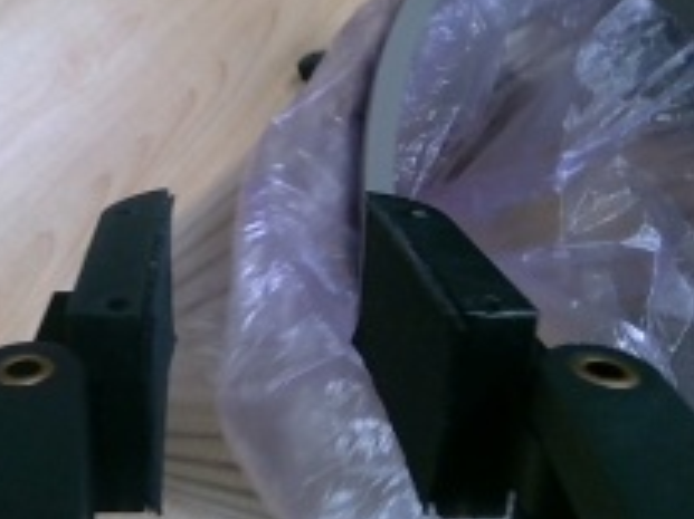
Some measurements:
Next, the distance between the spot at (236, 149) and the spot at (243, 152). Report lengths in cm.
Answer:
around 0.5 centimeters
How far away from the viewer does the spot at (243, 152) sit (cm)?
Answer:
around 45.5 centimeters
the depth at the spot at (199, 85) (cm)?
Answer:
around 44.8 centimeters
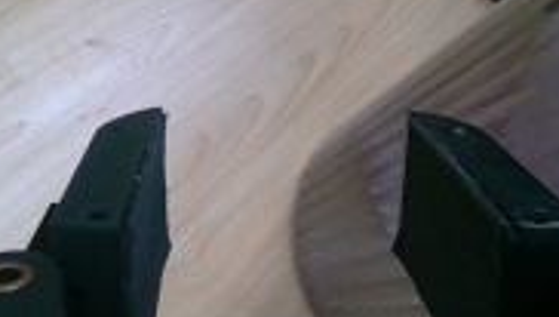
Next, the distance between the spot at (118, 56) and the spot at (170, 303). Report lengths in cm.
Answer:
around 13.2 centimeters
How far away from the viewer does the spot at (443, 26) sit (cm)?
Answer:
around 46.0 centimeters
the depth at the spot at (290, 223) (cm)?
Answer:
around 36.8 centimeters
